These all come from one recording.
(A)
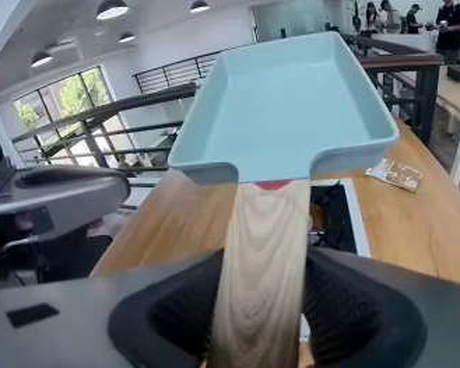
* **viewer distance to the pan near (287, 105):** 161 mm
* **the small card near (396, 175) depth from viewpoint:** 466 mm
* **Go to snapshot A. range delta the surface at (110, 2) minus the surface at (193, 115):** 2098 mm
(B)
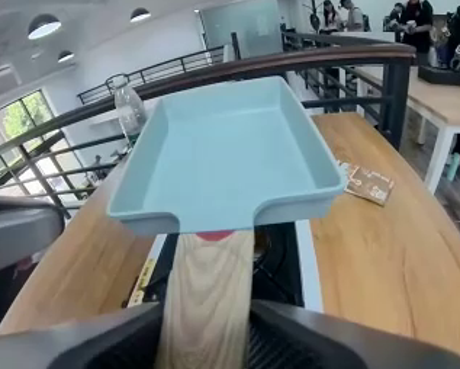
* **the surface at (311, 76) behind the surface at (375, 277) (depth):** 2641 mm
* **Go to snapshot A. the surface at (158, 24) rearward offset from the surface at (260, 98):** 5301 mm
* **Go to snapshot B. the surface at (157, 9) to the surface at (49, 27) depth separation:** 2769 mm
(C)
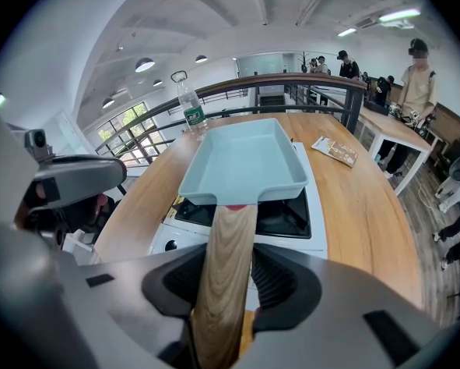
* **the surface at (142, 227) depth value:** 293 mm
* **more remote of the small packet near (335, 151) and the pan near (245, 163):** The small packet
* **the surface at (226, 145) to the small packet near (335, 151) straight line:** 348 mm
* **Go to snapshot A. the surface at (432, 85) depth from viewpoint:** 665 mm
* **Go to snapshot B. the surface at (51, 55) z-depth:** 4453 mm
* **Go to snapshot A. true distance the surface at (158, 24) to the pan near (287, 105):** 7572 mm
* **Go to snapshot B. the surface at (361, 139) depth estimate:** 636 mm
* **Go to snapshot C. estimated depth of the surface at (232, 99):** 5391 mm
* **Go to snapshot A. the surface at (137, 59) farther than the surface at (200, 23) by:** 1117 mm
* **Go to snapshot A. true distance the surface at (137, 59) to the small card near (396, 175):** 8160 mm
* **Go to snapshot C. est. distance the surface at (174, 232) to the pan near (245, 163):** 154 mm
